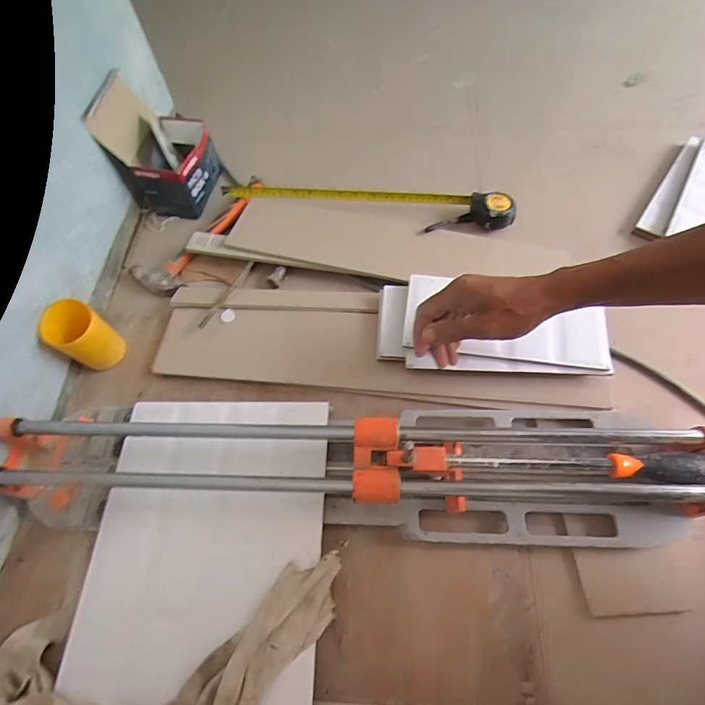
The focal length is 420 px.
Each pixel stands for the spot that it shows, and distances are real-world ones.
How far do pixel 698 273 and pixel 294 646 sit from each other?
1.637 ft

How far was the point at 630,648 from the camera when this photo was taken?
0.421 meters

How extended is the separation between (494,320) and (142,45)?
0.804 meters

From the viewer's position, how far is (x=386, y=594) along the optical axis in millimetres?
454

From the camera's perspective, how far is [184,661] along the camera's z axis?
0.408m

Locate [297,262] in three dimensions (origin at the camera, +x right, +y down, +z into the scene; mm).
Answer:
(-83, -137, 635)

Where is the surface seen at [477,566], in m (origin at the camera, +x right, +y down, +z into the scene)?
(0.138, 0.236, 0.460)

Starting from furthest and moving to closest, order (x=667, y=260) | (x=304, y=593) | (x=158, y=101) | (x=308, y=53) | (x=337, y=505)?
(x=308, y=53) > (x=158, y=101) > (x=337, y=505) > (x=304, y=593) > (x=667, y=260)

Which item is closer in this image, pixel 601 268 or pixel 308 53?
pixel 601 268

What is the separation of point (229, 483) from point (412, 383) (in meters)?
0.254

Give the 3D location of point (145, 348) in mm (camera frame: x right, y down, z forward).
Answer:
(-304, -6, 612)

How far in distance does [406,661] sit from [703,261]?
46.9 cm

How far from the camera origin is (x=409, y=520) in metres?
0.461

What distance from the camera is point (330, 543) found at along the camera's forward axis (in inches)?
18.63

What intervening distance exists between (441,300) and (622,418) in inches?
10.85

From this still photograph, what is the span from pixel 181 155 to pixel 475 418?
68.1 centimetres

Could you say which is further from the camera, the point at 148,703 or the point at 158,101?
the point at 158,101

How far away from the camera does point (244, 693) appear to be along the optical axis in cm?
37.5

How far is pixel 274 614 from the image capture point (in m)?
0.403

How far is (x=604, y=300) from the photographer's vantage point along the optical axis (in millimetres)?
401

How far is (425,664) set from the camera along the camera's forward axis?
1.404 feet

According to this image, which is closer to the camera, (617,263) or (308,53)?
(617,263)

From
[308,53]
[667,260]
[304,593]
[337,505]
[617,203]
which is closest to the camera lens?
[667,260]
